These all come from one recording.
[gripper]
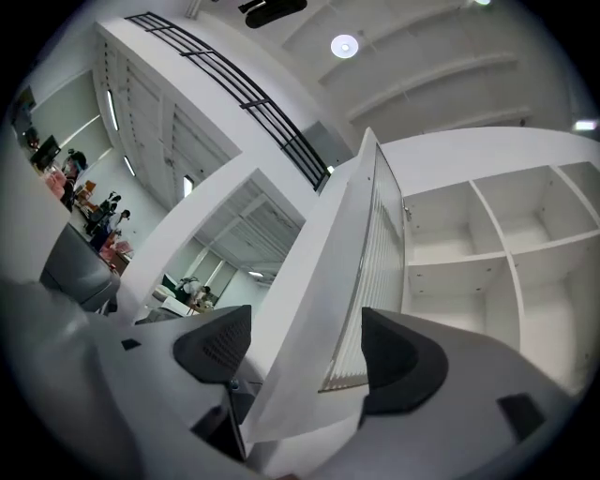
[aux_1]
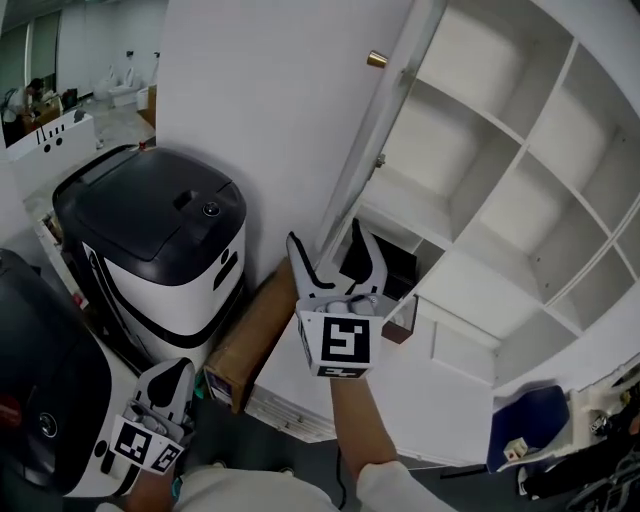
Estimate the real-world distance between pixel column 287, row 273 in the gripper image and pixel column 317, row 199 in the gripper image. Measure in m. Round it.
Pixel column 317, row 199 in the gripper image lies at a distance from pixel column 287, row 273 in the gripper image of about 1.1 m.

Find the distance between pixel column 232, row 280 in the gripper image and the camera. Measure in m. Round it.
By my estimate, pixel column 232, row 280 in the gripper image is 6.0 m from the camera.

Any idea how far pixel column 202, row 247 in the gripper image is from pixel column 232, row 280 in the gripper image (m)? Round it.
From pixel column 202, row 247 in the gripper image to pixel column 232, row 280 in the gripper image it is 2.0 m.

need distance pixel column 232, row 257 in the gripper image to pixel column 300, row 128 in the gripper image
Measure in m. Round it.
Straight-line distance, pixel column 232, row 257 in the gripper image to pixel column 300, row 128 in the gripper image: 5.2 m.

